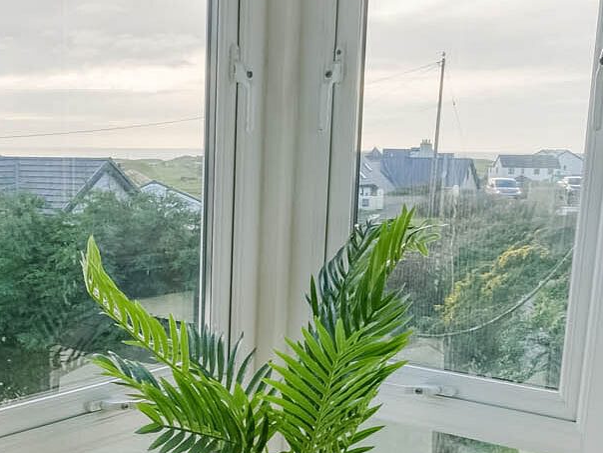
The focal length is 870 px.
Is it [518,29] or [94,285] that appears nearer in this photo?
[94,285]

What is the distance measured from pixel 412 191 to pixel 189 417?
0.77 metres

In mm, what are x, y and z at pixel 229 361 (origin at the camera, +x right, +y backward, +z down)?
(-148, -1731, 270)

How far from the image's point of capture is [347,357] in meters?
1.55

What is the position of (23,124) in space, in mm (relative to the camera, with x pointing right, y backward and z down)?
(-520, -1602, -191)

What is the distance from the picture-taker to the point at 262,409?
1.61 meters

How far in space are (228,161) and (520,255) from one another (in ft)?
2.20

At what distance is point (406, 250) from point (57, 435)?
80cm

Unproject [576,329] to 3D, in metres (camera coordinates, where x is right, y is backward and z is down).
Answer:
(0.53, -1.88, 0.22)

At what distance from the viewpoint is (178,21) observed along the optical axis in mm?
1959

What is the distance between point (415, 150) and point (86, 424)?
3.07ft

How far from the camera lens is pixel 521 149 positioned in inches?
75.9

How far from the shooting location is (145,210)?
1.90m

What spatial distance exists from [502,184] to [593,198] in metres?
0.18

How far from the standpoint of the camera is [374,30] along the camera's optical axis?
6.85ft

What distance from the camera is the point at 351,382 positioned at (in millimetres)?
1582

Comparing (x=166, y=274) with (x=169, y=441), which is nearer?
(x=169, y=441)

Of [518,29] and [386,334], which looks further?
[518,29]

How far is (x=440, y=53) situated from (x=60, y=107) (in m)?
0.82

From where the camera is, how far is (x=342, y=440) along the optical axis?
166 centimetres

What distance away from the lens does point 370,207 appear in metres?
2.12
